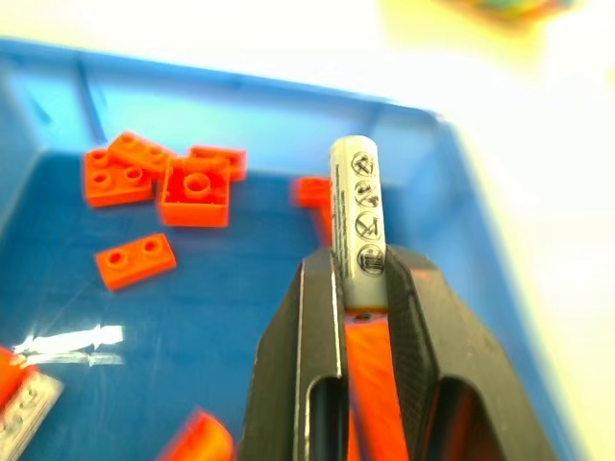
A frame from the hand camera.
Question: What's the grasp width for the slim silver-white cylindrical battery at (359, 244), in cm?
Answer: 1.3 cm

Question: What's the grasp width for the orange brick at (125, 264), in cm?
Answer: 1.8 cm

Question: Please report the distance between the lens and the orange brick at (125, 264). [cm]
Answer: 16.9 cm

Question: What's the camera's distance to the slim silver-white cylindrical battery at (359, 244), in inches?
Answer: 3.8 in

